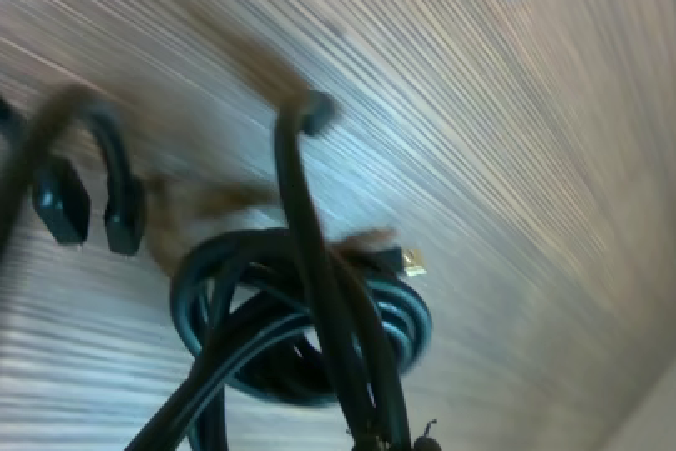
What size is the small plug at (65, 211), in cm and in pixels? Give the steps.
Real size ~ 2.6 cm
Endpoints: (43, 167), (81, 243)
Size in the image = sqrt((81 - 43)**2 + (243 - 167)**2) = 85 px
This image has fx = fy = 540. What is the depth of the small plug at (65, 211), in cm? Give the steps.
Depth = focal length * real size / size in the image = 540 * 2.6 / 85 = 16.5 cm
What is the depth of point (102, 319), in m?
0.190
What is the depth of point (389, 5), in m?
0.193
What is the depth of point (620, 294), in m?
0.516
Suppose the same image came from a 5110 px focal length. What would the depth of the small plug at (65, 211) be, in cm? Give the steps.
Depth = focal length * real size / size in the image = 5110 * 2.6 / 85 = 156.3 cm
